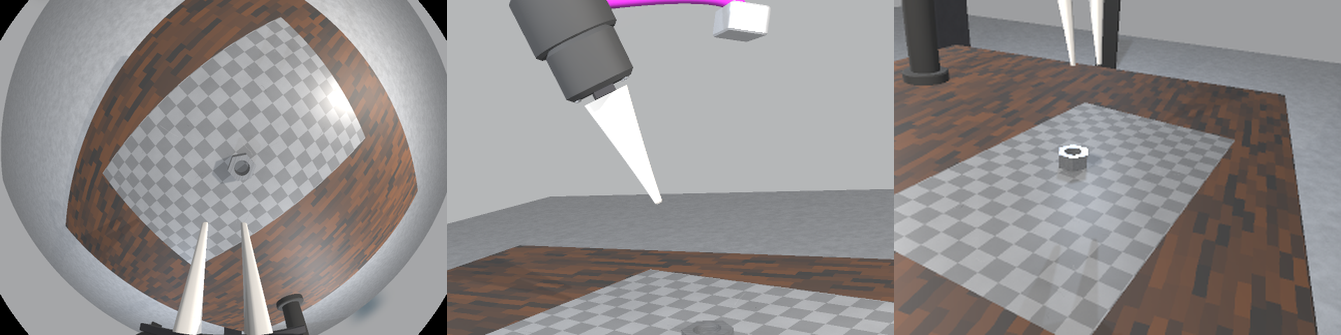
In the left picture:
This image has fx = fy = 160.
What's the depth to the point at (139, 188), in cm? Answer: 28.0 centimetres
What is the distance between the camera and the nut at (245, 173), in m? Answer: 0.253 metres
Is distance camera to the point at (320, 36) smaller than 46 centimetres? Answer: yes
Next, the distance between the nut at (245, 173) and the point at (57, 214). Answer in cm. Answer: 226.4 centimetres
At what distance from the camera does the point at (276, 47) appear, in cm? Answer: 21.3 centimetres
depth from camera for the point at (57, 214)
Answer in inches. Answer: 43.7 inches
